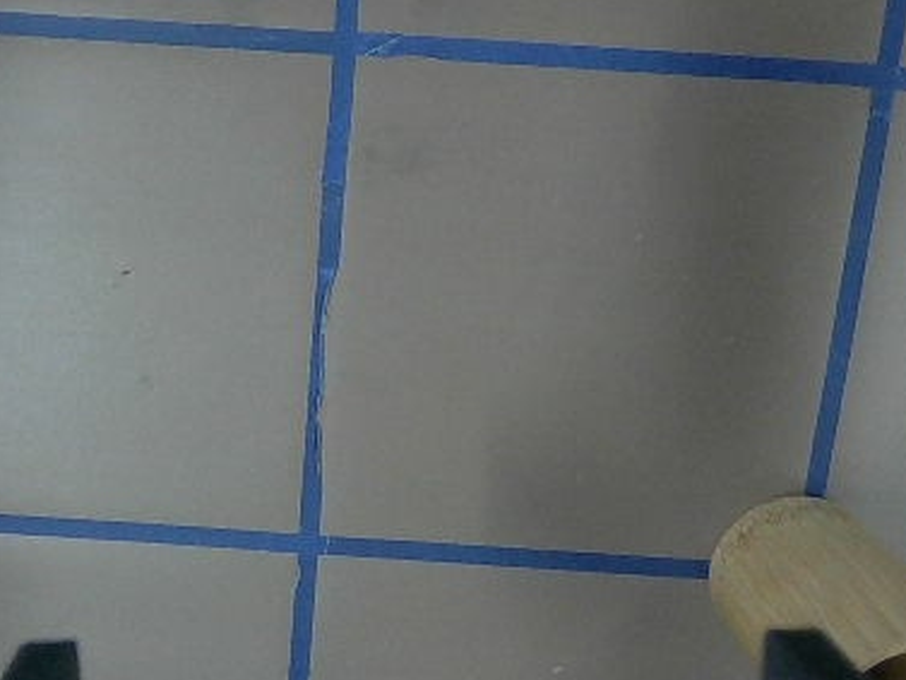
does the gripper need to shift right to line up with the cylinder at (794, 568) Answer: yep
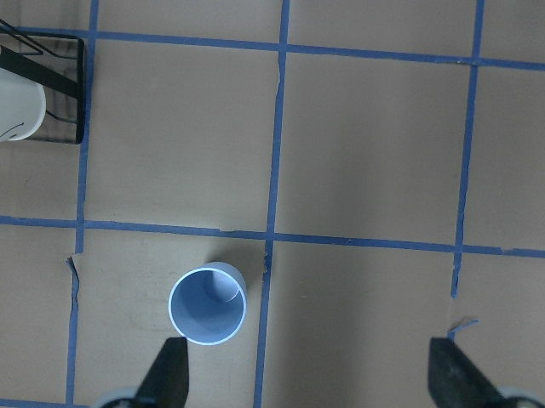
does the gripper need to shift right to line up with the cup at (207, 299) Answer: nope
